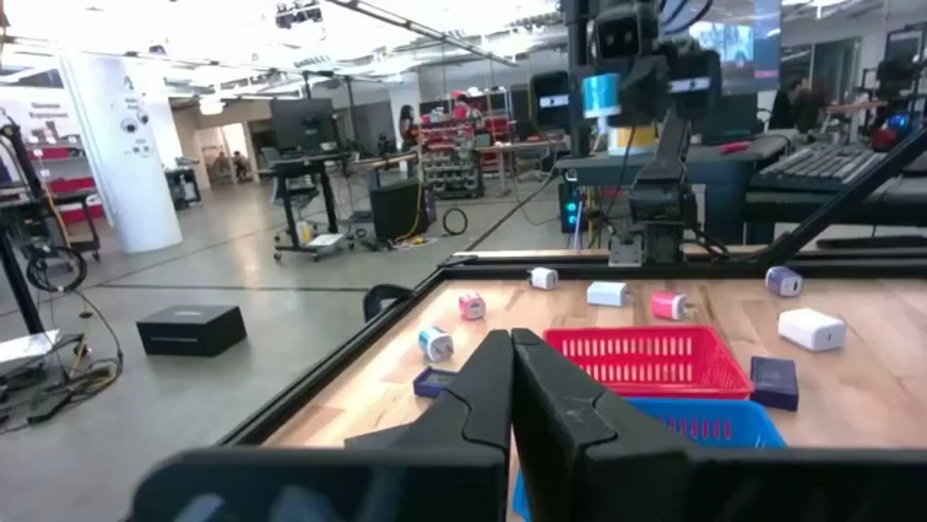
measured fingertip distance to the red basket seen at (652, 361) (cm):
37.6
